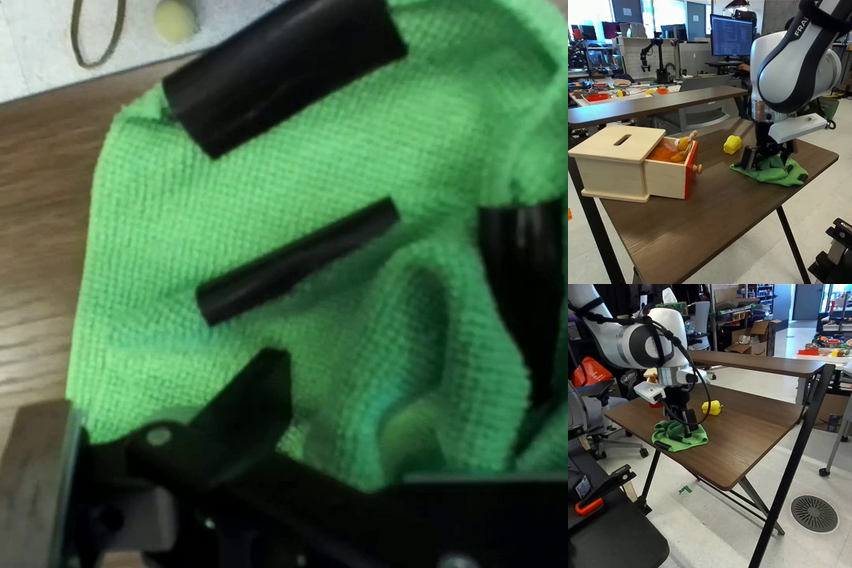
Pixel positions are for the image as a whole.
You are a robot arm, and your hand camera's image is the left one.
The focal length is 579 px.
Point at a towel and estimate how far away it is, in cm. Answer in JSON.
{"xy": [431, 189], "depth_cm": 13.8}
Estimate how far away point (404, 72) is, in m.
0.138
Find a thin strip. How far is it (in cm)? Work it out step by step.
Pixel: (297, 260)
Opposite edges: (200, 309), (399, 215)
Apparent size = √((399 − 200)² + (309 − 215)²) = 220 px
Physical size ≈ 5.5 cm
Depth = focal length × physical size / apparent size = 579 × 5.5 / 220 = 14.5 cm
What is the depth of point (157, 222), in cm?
15.0
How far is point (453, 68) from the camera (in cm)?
13.6
